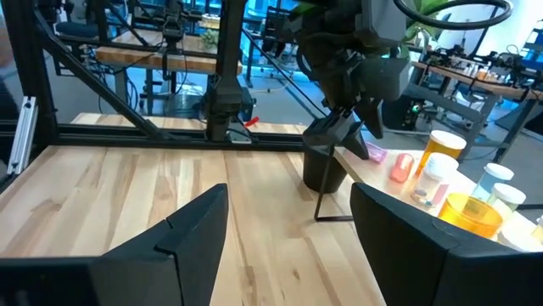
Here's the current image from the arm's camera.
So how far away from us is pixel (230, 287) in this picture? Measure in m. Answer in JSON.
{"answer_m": 0.362}

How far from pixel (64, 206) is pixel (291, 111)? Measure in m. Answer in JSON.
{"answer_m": 3.150}

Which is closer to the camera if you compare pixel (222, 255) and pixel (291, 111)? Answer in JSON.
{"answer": "pixel (222, 255)"}

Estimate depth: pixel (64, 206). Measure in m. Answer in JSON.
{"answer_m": 0.443}

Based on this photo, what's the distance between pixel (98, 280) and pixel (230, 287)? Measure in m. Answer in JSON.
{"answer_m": 0.368}

